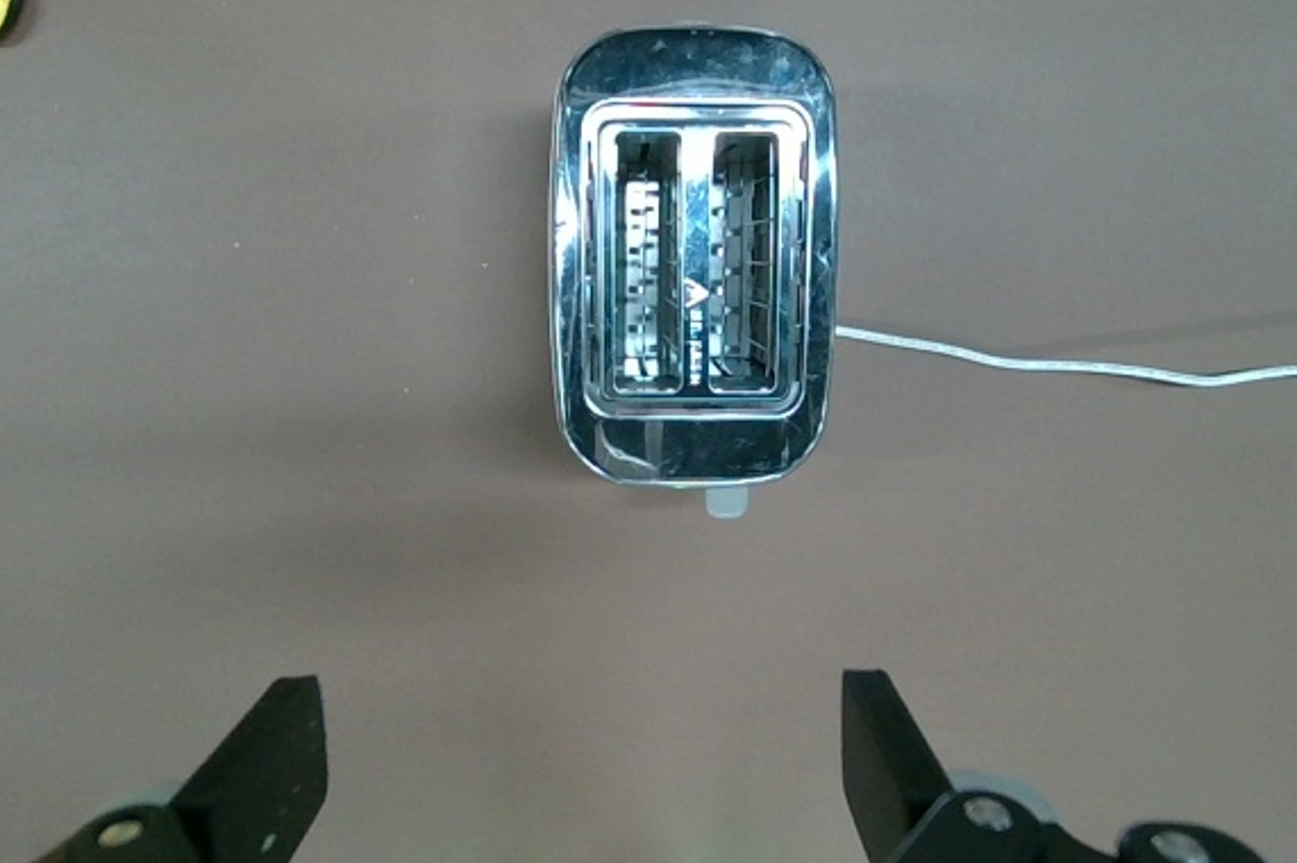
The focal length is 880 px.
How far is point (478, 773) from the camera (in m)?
0.696
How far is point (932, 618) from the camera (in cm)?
68.8
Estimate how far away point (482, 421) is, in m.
0.659
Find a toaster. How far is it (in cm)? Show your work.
Pixel: (696, 250)
Edges: (692, 28), (692, 487)
Size in the image = 487 - 28 = 459 px
True size ≈ 24.6 cm
Depth = focal length * true size / size in the image = 880 * 24.6 / 459 = 47.2 cm
